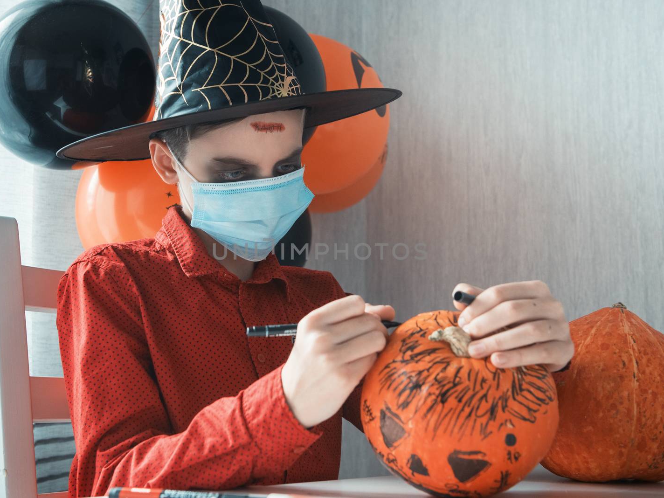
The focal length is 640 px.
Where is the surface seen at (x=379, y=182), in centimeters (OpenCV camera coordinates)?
(16, -22, 212)

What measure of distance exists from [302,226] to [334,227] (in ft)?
2.01

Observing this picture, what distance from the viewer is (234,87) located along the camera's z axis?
1.07 m

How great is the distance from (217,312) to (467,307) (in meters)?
0.54

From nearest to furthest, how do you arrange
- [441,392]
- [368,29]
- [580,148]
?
[441,392]
[580,148]
[368,29]

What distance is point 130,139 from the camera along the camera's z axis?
3.79 feet

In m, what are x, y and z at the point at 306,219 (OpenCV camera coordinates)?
(-0.07, -0.08, 1.65)

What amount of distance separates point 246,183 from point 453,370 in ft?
1.93

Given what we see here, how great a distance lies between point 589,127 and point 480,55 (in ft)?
1.38

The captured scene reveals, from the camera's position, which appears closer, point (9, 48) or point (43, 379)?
point (43, 379)

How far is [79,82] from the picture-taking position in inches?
50.6

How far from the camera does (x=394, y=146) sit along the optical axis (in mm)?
2065

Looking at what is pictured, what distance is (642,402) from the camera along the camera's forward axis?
763mm

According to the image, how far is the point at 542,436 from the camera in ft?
2.02

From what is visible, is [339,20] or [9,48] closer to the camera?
[9,48]

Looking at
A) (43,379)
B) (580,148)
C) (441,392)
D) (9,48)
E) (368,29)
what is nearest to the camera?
(441,392)

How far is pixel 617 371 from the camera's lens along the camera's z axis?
2.55 feet

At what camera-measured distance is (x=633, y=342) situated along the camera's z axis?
0.80 meters

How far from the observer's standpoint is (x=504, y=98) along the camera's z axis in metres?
1.70

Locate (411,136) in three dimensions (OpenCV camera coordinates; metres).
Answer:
(0.25, -0.35, 1.99)

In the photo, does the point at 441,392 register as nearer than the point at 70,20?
Yes

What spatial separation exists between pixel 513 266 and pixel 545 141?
0.32 m

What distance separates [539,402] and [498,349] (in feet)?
0.21
